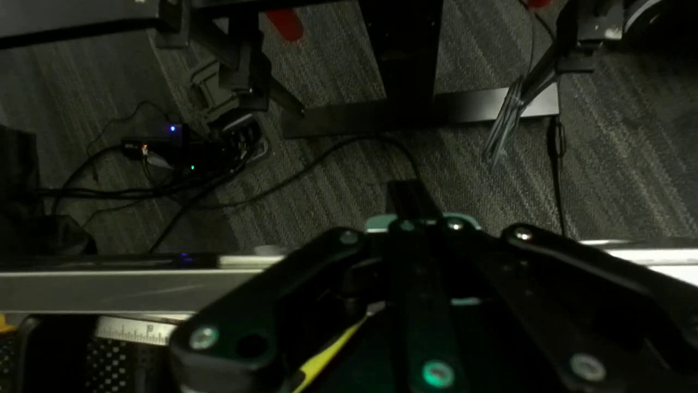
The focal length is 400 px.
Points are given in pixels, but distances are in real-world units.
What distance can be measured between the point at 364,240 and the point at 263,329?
42 mm

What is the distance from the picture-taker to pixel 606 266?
100mm

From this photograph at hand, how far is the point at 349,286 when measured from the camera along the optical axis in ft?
0.37

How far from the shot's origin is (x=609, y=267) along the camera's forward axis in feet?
0.33

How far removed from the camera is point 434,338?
0.07 metres

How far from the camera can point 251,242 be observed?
1.03 metres

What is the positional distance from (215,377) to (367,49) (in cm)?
98.5

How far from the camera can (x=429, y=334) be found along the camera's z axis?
0.07 m

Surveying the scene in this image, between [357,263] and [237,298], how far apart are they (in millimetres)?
35

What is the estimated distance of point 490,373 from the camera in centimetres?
7.4

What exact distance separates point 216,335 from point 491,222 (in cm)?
88.7

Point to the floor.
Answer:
(327,191)

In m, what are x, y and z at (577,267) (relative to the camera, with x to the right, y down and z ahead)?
(0.058, 0.018, 0.102)

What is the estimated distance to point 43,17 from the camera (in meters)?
0.22

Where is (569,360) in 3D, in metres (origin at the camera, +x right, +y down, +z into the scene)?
(0.037, 0.027, 0.067)
